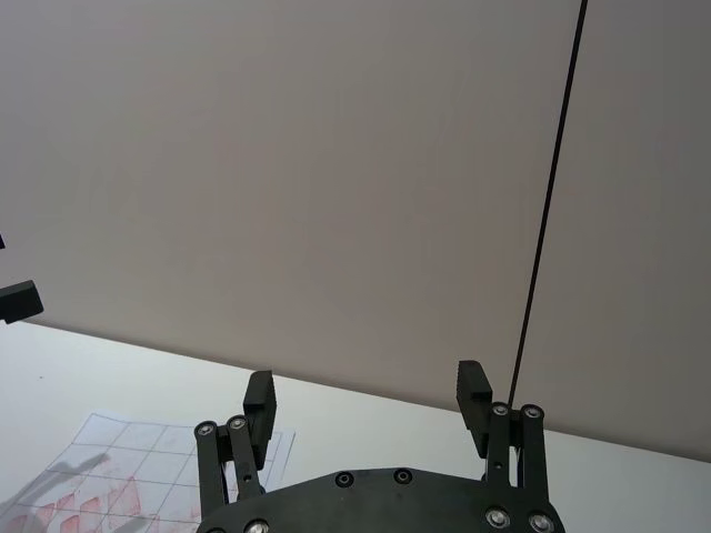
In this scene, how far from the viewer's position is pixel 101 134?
0.471 metres

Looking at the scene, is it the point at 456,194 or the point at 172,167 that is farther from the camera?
the point at 172,167

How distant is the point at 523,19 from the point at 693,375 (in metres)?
0.316

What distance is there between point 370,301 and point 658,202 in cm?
25.2

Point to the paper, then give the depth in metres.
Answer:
[110,466], 0.380 metres

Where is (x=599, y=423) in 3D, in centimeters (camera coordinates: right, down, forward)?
(22.5, 14.5, 40.0)

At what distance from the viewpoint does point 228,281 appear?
0.484 meters

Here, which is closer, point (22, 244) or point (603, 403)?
point (603, 403)

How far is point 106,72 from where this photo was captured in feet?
1.448

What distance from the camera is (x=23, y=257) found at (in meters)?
0.582

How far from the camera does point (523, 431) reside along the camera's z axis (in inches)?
5.29

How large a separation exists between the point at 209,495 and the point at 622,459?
40.1 cm

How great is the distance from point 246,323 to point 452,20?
1.183 ft

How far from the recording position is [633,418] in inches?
15.26

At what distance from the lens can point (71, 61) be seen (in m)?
0.448

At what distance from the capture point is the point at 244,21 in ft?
1.246

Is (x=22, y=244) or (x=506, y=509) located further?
(x=22, y=244)

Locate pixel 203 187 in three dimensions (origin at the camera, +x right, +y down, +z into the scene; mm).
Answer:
(-156, -83, 452)
